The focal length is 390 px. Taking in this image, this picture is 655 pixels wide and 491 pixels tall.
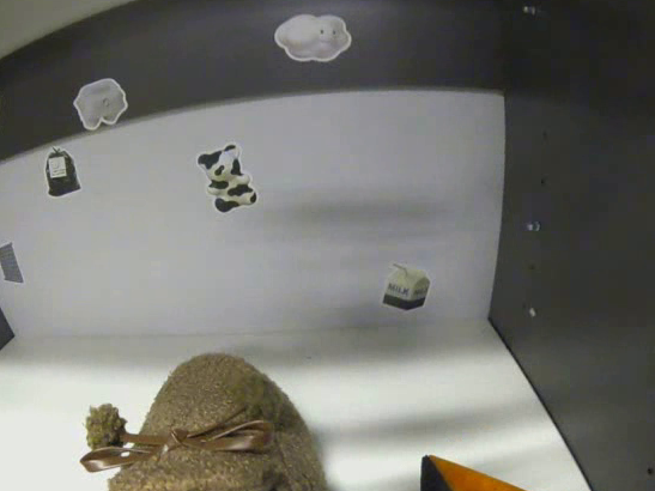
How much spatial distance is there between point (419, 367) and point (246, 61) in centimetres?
27.5

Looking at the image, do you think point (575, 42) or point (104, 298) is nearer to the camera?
point (575, 42)

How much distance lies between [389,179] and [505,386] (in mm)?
185

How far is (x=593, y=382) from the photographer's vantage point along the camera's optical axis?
152 mm

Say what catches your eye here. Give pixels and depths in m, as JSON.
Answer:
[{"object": "carton sticker", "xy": [405, 286], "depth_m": 0.305}]

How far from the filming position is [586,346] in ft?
0.537

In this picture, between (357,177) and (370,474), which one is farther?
(357,177)

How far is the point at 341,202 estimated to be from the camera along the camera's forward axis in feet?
0.914

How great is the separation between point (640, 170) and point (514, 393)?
178mm

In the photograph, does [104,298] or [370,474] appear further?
[104,298]

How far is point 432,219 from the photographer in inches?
11.15

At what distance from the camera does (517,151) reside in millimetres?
237

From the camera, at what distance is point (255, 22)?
0.729 ft

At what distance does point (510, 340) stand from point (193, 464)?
0.248 meters

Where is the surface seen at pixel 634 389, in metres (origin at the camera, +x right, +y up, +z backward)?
(0.138, -0.067, -0.118)

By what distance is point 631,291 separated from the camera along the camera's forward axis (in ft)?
0.425

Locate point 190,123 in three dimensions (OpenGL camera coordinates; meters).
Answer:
(-0.097, 0.102, -0.252)

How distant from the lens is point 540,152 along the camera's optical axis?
0.206 metres
